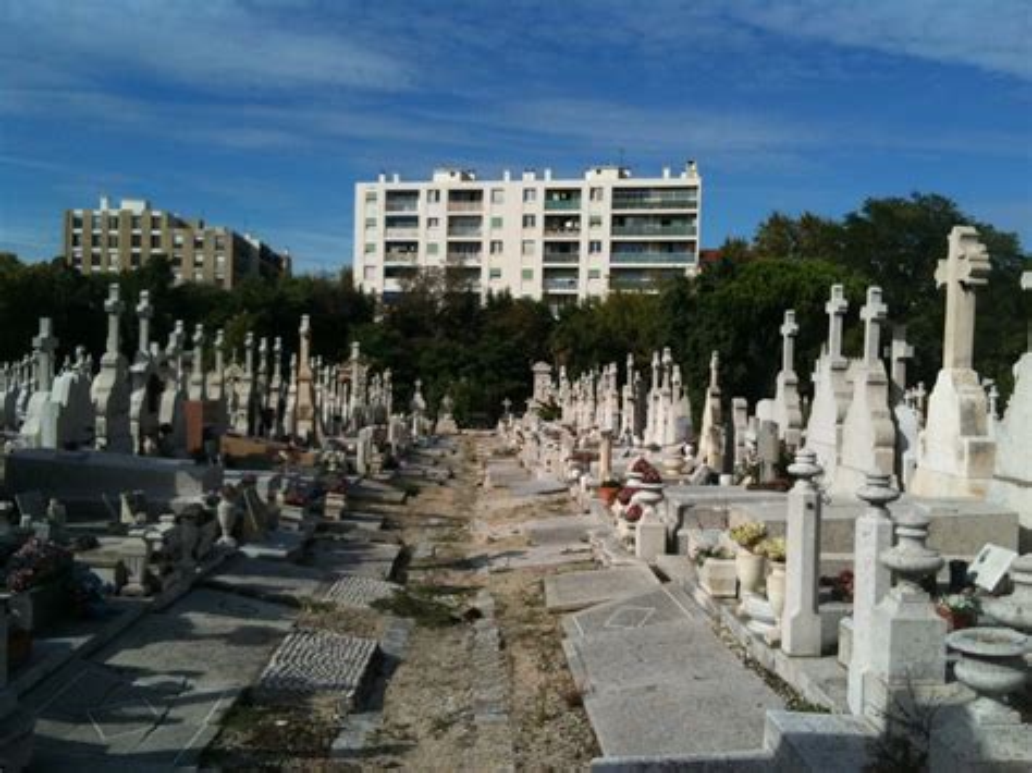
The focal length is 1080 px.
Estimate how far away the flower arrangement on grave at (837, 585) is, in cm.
858.6
